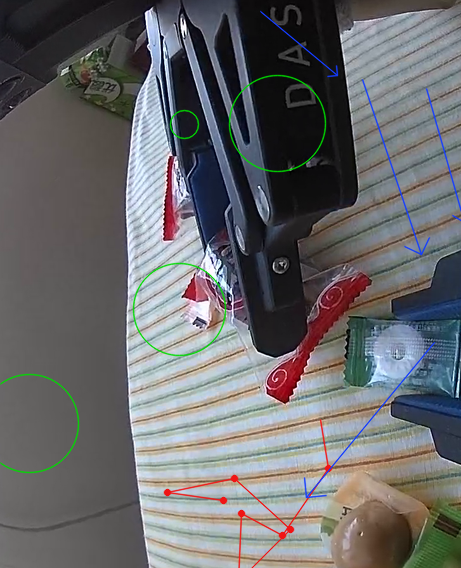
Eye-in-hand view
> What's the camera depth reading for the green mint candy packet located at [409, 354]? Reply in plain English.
Close to 11.0 cm.
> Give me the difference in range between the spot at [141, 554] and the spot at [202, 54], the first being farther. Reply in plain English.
The gap is 39.0 cm.
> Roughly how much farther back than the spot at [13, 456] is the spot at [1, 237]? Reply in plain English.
Approximately 13.4 cm.
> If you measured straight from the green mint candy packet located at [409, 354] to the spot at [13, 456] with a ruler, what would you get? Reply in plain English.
51.8 cm
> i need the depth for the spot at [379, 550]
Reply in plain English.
Maybe 9.2 cm.
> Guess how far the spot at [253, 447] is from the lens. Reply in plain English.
15.5 cm from the camera.
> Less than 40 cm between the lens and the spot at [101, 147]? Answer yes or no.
no
